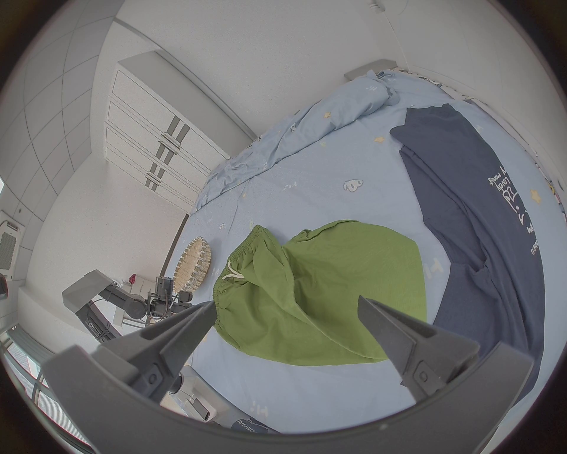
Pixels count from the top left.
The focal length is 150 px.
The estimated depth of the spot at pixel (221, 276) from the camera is 44.3 centimeters.
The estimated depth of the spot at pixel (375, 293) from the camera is 20.8 centimeters.
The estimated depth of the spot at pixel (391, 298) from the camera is 18.6 centimeters.
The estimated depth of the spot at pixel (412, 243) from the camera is 18.8 centimeters.
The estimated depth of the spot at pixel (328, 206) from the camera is 38.0 centimeters.
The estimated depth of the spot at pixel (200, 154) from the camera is 132.8 centimeters.
